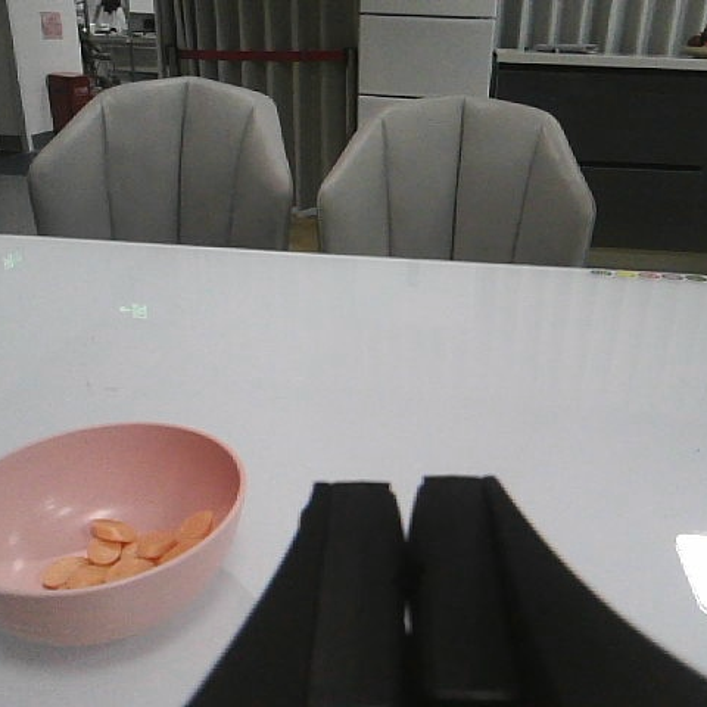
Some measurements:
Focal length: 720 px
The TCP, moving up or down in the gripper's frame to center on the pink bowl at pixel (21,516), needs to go 5 in down.
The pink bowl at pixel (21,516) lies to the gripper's left.
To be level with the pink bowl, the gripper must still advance 8 in.
